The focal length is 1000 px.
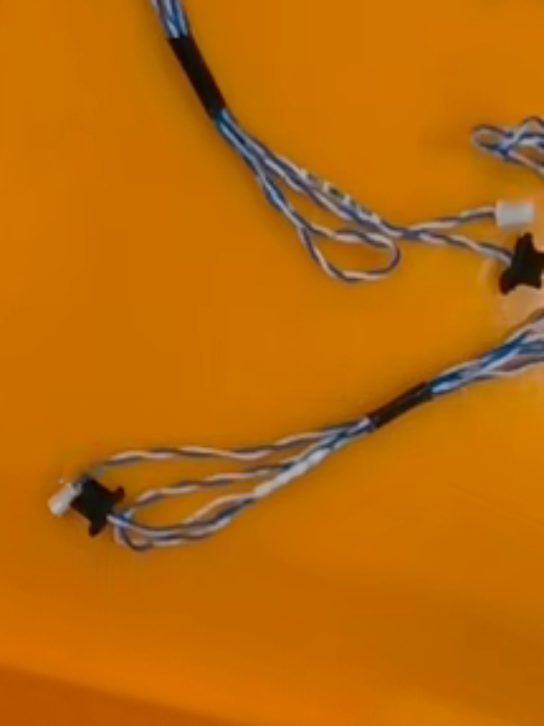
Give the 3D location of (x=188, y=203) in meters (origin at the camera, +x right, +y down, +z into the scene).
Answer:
(-0.020, -0.038, 0.247)

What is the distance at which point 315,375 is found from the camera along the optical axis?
0.255 meters

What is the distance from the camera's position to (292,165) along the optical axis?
0.249 meters

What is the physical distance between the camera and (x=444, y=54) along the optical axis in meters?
0.256

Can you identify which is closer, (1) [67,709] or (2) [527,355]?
(1) [67,709]

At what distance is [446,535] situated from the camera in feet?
0.870

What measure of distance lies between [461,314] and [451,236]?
2.0cm

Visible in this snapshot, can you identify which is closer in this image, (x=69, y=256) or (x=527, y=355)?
(x=69, y=256)

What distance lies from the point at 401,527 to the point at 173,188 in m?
0.104

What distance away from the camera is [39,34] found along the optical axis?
0.238 metres

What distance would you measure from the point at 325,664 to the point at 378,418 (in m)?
0.068

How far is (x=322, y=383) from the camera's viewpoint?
10.07 inches

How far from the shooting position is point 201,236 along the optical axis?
0.248 meters

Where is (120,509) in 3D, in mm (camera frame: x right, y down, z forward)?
(-38, 37, 248)

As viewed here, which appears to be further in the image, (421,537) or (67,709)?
(421,537)

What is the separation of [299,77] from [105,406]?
9.2 centimetres

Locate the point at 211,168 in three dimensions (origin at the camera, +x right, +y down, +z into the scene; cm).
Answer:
(-1.5, -4.6, 24.7)

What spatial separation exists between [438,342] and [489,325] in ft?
0.046

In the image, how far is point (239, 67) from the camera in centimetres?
24.6

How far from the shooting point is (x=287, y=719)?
261 millimetres

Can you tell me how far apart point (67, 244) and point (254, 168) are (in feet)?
0.159
